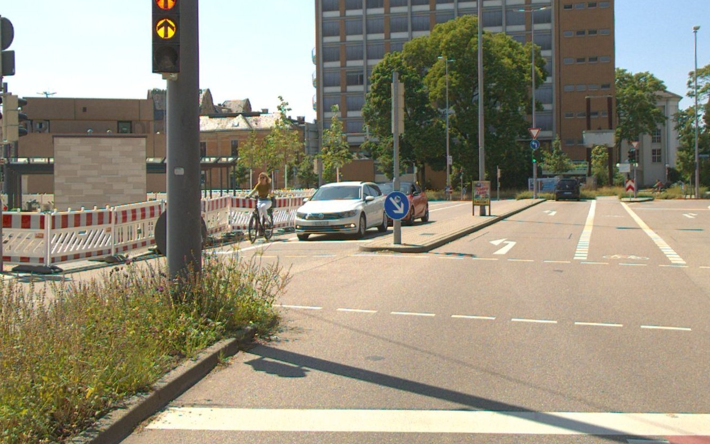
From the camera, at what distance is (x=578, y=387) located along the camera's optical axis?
6.63 metres

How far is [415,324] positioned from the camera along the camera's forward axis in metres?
9.45

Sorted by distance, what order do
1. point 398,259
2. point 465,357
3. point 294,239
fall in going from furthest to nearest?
point 294,239, point 398,259, point 465,357

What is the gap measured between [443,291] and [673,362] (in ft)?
15.9

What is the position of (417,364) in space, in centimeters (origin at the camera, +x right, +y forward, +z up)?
(52, 733, -114)

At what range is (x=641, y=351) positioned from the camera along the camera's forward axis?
26.8ft

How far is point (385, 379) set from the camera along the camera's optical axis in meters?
6.87

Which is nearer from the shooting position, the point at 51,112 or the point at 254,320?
the point at 254,320

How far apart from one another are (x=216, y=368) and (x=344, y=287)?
19.7 feet

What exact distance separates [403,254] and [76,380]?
511 inches

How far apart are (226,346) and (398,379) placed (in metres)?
1.67

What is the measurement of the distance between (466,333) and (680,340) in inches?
82.4

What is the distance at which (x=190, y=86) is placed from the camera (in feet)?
27.6

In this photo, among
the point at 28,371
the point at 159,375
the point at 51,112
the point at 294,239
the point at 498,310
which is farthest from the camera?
the point at 51,112

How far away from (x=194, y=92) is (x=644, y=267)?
9976mm

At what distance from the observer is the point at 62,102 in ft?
201

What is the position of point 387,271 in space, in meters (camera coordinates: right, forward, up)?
(0.55, 14.83, -0.81)

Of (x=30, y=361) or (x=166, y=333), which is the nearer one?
(x=30, y=361)

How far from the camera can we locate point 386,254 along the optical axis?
17719 mm

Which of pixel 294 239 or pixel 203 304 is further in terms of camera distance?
pixel 294 239

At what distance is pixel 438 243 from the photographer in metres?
19.3

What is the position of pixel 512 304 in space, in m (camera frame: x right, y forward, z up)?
(1.99, 11.06, -0.99)

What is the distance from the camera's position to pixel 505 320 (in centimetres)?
975
